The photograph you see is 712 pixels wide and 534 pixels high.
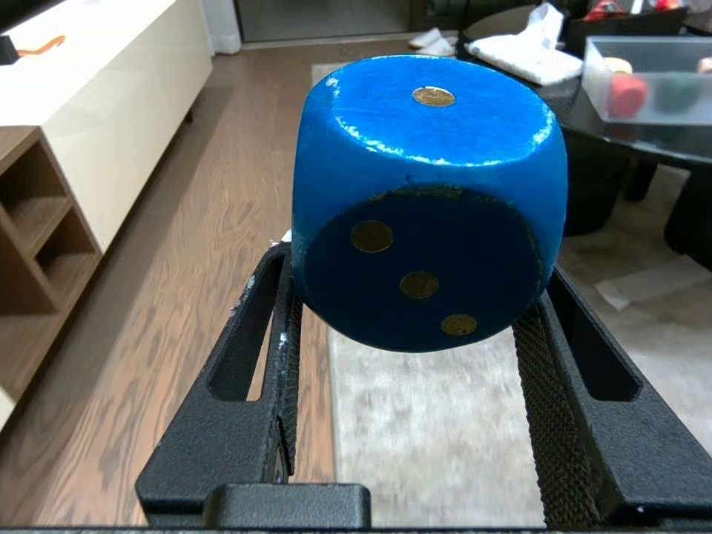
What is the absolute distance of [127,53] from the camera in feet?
3.815

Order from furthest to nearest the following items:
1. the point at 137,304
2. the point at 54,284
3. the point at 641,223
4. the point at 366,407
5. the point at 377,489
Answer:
the point at 641,223
the point at 137,304
the point at 54,284
the point at 366,407
the point at 377,489

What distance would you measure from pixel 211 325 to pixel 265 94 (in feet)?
4.057

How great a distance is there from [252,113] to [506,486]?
153.7 cm

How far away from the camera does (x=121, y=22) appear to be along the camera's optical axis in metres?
1.249

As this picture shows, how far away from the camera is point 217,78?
6.889 feet

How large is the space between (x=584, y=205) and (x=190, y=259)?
3.085 ft

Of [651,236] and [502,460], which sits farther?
[651,236]

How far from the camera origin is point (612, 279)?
41.29 inches

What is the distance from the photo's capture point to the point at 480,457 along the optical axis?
76.8 cm

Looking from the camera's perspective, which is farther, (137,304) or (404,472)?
(137,304)

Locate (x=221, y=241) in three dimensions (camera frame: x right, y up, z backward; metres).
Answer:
(-0.341, 0.064, -1.228)

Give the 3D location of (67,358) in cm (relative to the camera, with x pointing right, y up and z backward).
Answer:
(-57.2, -18.2, -95.9)

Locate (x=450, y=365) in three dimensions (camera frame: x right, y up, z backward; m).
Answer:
(0.176, -0.184, -0.906)

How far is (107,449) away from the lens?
2.660 feet

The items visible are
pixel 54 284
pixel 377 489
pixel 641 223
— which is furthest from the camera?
pixel 641 223

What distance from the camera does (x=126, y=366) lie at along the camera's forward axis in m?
0.941

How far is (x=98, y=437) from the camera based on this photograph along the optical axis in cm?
82.8

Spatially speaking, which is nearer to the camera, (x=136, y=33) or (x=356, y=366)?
(x=356, y=366)

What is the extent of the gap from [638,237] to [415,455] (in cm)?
78.4

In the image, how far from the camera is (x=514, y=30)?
3.439ft

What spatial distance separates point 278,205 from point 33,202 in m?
0.583

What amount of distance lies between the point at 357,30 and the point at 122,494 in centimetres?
243.0
